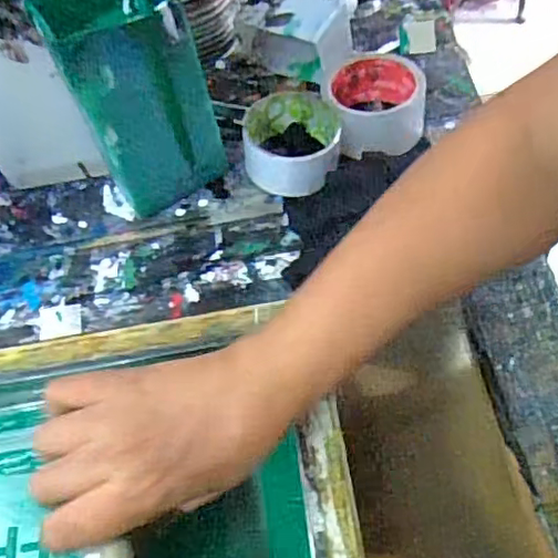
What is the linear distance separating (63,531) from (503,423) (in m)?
0.296

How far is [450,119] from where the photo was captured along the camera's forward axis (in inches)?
23.79

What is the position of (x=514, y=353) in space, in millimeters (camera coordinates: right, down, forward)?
(177, 56, 472)

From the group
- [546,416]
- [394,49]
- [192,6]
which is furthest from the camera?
[394,49]

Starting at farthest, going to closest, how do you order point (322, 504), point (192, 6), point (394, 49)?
1. point (394, 49)
2. point (192, 6)
3. point (322, 504)

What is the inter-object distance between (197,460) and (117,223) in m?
0.284

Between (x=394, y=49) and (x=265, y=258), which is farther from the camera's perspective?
(x=394, y=49)

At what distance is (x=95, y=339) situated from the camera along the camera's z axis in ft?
1.565

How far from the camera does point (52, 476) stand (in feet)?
1.090

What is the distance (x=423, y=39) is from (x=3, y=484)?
1.840ft

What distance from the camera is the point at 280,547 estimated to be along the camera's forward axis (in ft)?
1.334

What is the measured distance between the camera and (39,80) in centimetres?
49.6

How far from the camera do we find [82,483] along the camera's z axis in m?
0.326

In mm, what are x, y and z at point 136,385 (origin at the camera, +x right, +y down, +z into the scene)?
(-75, 57, 348)

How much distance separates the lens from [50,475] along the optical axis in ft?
1.095

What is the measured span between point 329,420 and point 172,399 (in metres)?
0.121

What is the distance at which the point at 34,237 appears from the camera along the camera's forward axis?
570mm

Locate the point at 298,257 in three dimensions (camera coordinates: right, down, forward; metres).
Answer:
(0.018, -0.018, 0.538)

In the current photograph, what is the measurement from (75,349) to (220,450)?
7.06 inches

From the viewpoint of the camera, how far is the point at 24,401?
49.1 centimetres

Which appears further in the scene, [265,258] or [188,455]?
[265,258]

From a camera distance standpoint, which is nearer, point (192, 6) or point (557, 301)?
point (557, 301)

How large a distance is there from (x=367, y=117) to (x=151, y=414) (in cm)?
33.0
